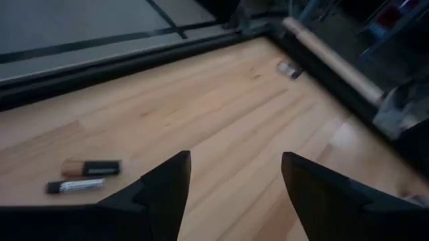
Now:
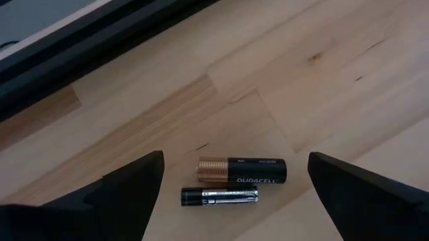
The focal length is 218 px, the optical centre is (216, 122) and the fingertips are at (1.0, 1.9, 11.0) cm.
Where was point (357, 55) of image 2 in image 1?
[166, 115]
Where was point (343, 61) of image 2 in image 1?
[158, 117]
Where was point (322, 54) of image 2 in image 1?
[148, 113]
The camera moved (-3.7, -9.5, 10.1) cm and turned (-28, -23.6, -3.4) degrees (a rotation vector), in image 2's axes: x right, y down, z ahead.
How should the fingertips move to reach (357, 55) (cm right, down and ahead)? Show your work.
Match in image 1: (166, 115)
Lens distortion: small
With the camera's turn undone = (166, 115) rotated by (28, 23.6, 3.4) degrees = (263, -5)
Shift in x = 263 - 357 = -94 px
Pixels from centre = 263 - 216 = 47 px
Depth = (focal length × move right - pixels from centre × move ahead) / shift = (218 × (-3.7) - 47 × 10.1) / (-94) = (-806.6 - 474.7) / (-94) = -1281.3 / (-94) = 13.6 cm
Right of the camera ≈ 9.0 cm
Down from the camera ≈ -4.2 cm
Offset = (right, down, depth) - fingertips = (9.0, -4.2, 13.6) - (1.0, 1.9, 11.0) = (8.0, -6.1, 2.6) cm
Would closing now pinch that exact spot? no
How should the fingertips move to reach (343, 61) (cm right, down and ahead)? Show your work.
Match in image 1: (158, 117)
Lens distortion: small
With the camera's turn undone = (158, 117) rotated by (28, 23.6, 3.4) degrees = (254, -2)
Shift in x = 254 - 343 = -89 px
Pixels from centre = 254 - 216 = 38 px
Depth = (focal length × move right - pixels from centre × move ahead) / shift = (218 × (-3.7) - 38 × 10.1) / (-89) = (-806.6 - 383.8) / (-89) = -1190.4 / (-89) = 13.4 cm
Right of the camera = (x - centre x) × depth / focal length = (343 - 216) × 13.4 / 218 = 7.8 cm
Down from the camera = (y - centre y) × depth / focal length = (61 - 122) × 13.4 / 218 = -3.7 cm
Offset = (right, down, depth) - fingertips = (7.8, -3.7, 13.4) - (1.0, 1.9, 11.0) = (6.8, -5.6, 2.4) cm
Would closing now pinch that exact spot? no
